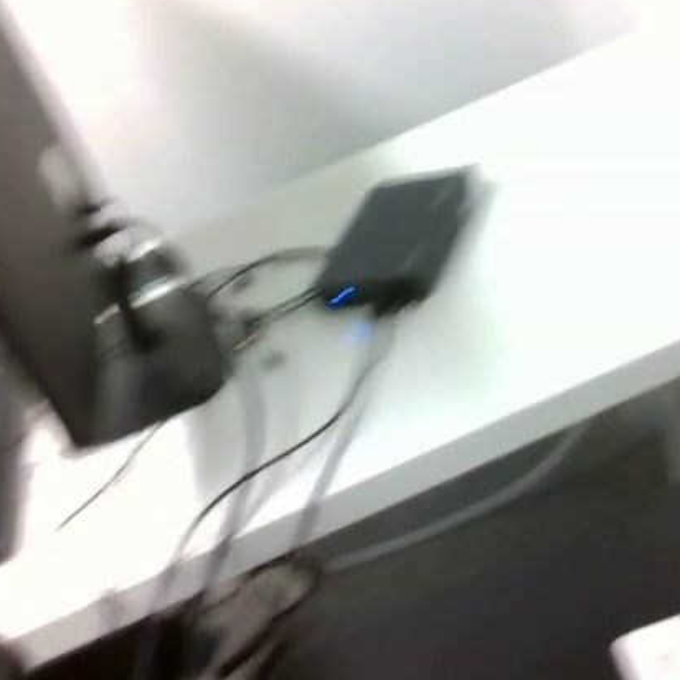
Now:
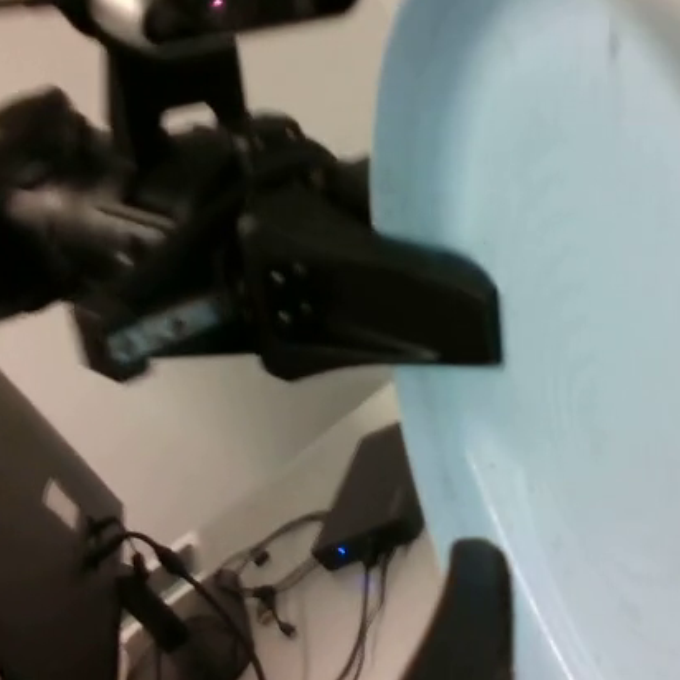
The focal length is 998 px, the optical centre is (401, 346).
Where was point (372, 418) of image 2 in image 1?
[386, 165]
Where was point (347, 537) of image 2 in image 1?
[357, 278]
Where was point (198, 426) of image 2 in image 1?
[185, 128]
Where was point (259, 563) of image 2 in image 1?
[240, 288]
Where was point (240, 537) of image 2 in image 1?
[221, 254]
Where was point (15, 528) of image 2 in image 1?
[21, 186]
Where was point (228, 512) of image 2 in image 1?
[208, 226]
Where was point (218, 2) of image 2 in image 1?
out of view
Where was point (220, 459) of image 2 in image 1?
[199, 169]
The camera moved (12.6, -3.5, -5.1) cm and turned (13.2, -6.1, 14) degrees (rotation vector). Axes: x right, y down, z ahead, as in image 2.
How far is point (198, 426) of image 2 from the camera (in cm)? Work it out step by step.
Same point in image 1: (185, 128)
Lens distortion: small
Without the rotation = (185, 128) rotated by (-13.2, 6.1, -14) degrees = (279, 405)
Shift in x = 279 − 198 = 81 px
Pixels from centre = 279 − 401 = -122 px
Depth = (focal length × move right − pixels from centre × move ahead) ÷ shift = (998 × 12.6 − (-122) × (-5.1)) ÷ 81 = (12574.8 − 622.2) ÷ 81 = 11952.6 ÷ 81 = 147.6 cm
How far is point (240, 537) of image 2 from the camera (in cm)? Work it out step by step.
Same point in image 1: (221, 254)
Lens distortion: small
Without the rotation = (221, 254) rotated by (-13.2, 6.1, -14) degrees = (339, 516)
Shift in x = 339 − 240 = 99 px
Pixels from centre = 339 − 401 = -62 px
Depth = (focal length × move right − pixels from centre × move ahead) ÷ shift = (998 × 12.6 − (-62) × (-5.1)) ÷ 99 = (12574.8 − 316.2) ÷ 99 = 12258.6 ÷ 99 = 123.8 cm
